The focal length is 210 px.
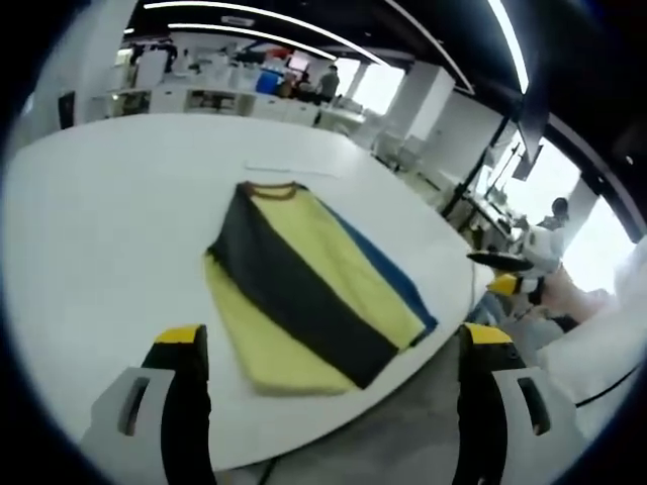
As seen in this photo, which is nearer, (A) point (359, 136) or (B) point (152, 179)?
(B) point (152, 179)

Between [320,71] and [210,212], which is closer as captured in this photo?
[210,212]

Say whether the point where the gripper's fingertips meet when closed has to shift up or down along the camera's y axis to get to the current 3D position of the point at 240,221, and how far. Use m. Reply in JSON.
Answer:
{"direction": "up", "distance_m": 0.076}

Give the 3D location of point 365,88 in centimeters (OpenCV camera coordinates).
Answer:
(110.3, -488.8, 579.8)

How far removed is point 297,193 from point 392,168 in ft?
11.926

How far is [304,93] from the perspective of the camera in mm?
2220

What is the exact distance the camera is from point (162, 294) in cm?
20.3

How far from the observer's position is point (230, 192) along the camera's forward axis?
0.417 meters

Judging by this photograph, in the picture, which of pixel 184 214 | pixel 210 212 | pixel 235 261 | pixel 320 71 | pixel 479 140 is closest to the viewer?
pixel 235 261

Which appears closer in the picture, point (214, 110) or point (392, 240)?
point (392, 240)

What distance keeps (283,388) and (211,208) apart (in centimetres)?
32.7

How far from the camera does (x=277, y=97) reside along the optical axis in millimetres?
1958

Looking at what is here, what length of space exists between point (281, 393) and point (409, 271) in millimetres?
360

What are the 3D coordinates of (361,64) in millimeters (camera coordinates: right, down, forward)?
(1042, -6113, 5739)

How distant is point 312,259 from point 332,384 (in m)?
0.207

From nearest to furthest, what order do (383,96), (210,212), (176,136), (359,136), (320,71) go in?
1. (210,212)
2. (176,136)
3. (359,136)
4. (383,96)
5. (320,71)

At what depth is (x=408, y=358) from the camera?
27.6 cm

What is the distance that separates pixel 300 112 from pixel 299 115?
0.040 m

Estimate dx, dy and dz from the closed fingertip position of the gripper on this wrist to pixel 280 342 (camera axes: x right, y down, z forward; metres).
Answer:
(-0.059, 0.076, 0.106)

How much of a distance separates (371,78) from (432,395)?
7.699m

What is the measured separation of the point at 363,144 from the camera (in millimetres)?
2431

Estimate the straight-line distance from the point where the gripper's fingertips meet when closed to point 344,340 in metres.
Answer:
0.168

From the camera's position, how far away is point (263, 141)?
707mm

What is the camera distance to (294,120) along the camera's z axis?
2.252m

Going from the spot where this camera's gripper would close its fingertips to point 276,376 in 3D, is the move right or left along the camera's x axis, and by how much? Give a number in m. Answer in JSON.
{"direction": "left", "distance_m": 0.057}

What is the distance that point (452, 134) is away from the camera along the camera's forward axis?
13.349 ft

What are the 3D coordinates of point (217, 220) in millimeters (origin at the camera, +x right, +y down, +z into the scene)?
(-202, -28, 341)
